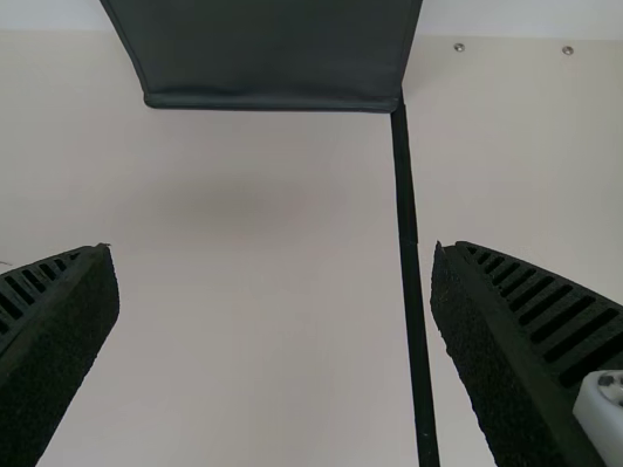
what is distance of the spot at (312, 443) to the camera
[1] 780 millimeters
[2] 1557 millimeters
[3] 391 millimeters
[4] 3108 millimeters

[3]

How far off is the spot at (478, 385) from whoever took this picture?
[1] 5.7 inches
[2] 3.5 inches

[2]

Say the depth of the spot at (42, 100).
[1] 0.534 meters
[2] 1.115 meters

[1]

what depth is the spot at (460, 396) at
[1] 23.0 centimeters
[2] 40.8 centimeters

[2]

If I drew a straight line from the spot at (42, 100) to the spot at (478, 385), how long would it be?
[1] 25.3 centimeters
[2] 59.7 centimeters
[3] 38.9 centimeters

[2]

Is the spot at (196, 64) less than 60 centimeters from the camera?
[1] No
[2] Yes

[2]

